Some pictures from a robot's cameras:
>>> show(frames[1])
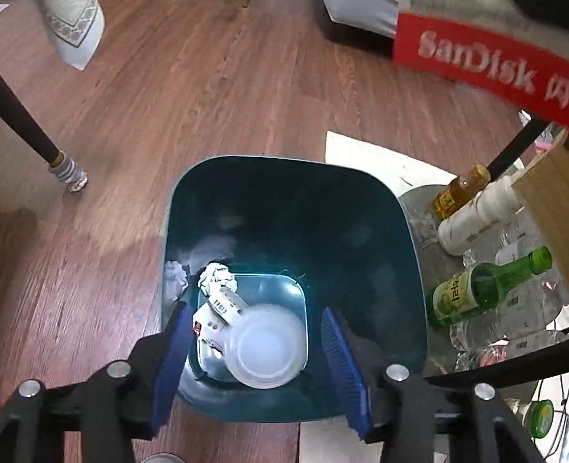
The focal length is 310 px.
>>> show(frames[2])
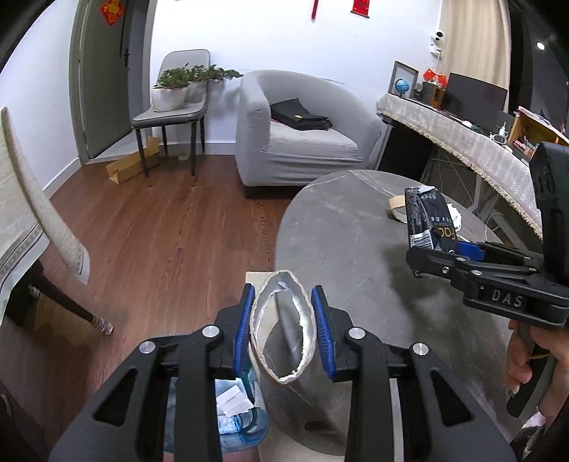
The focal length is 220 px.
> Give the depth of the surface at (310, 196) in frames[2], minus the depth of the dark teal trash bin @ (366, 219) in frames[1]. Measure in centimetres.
-7.4 centimeters.
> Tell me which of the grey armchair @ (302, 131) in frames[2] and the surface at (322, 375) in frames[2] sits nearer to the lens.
The surface at (322, 375) in frames[2].
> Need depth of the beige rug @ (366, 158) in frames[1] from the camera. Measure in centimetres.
70.7 centimeters.
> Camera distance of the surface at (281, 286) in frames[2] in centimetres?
13.2 centimeters.
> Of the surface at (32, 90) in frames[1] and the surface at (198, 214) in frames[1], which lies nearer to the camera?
The surface at (198, 214) in frames[1].
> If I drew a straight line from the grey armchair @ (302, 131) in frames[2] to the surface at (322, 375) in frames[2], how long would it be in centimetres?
111.0 centimeters.
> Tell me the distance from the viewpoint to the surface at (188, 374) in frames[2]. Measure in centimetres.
5.6 centimeters.
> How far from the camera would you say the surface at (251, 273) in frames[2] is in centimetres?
79.7 centimeters.
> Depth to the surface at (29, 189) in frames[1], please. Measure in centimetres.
48.4 centimeters.
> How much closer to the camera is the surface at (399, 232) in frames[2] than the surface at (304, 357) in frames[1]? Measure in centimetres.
21.6 centimeters.
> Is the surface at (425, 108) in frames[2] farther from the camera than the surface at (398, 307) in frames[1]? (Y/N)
Y.
